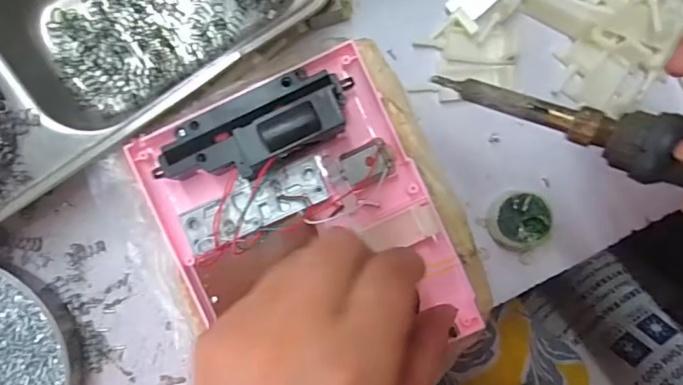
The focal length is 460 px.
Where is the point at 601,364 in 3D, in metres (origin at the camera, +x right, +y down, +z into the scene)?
(0.399, 0.265, 0.719)

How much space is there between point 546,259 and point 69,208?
0.947 feet

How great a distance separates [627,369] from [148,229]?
73.9 cm

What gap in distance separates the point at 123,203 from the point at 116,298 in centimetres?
7.2

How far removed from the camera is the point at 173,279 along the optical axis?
0.23m

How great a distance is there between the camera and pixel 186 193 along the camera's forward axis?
0.25 metres

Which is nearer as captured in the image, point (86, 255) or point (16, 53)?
point (16, 53)

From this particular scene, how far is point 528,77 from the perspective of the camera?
0.935 ft

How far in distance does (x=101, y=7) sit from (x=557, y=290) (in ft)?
2.61

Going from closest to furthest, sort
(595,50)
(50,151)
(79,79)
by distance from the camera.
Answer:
(50,151)
(79,79)
(595,50)

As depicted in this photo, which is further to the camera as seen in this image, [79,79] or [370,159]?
[79,79]

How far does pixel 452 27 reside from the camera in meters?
0.28

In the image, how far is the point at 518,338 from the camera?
0.36 m

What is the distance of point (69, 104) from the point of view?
25.0 centimetres

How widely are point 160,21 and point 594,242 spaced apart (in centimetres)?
28.7

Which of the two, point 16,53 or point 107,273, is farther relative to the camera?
point 107,273

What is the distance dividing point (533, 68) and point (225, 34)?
185 millimetres

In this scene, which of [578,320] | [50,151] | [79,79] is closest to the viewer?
[50,151]

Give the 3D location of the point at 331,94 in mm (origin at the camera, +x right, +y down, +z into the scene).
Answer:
(-5, -44, 209)

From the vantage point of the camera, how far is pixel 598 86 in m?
0.28

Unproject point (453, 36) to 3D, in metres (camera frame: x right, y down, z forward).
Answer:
(0.066, -0.092, 0.279)

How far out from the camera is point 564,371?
376mm

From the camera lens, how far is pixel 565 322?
0.78 m
